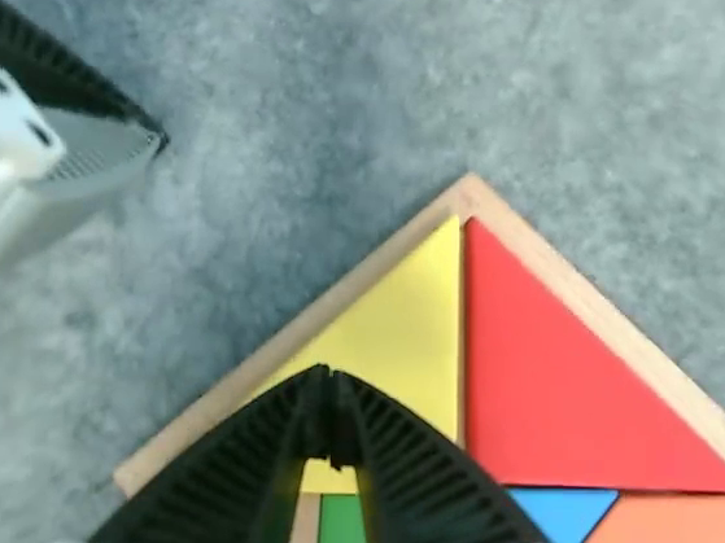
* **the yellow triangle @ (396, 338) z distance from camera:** 14.2 centimetres.
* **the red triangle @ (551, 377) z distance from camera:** 14.7 centimetres.
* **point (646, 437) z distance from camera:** 14.4 centimetres.
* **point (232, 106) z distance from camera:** 17.4 centimetres.
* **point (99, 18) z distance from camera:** 18.0 centimetres.
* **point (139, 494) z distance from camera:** 8.5 centimetres.
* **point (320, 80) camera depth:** 17.9 centimetres.
